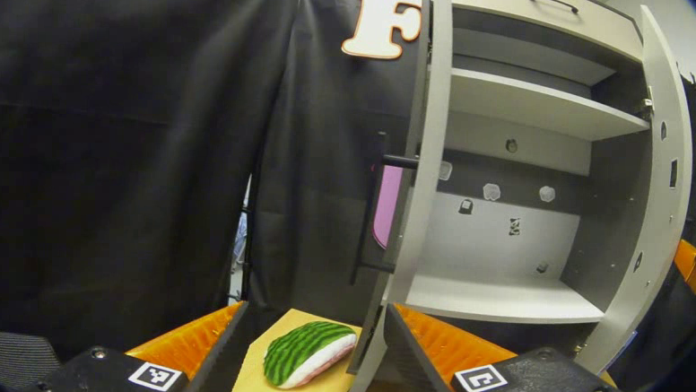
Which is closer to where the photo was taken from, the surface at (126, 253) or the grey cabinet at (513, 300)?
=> The surface at (126, 253)
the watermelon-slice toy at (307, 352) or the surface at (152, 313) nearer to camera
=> The surface at (152, 313)
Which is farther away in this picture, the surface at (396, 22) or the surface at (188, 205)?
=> The surface at (396, 22)
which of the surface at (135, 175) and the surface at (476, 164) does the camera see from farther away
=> The surface at (476, 164)
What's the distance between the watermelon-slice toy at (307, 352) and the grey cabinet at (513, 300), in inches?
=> 18.0 inches
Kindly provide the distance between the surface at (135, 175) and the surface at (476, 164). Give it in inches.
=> 29.1 inches
